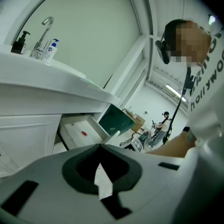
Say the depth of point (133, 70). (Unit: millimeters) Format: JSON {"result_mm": 1862}
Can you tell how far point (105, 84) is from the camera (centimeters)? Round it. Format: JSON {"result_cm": 136}
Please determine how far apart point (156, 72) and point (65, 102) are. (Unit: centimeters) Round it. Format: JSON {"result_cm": 334}
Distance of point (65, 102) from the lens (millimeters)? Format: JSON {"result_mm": 179}
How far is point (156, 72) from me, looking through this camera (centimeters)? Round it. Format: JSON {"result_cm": 232}
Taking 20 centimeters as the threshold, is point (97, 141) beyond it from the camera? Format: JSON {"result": true}
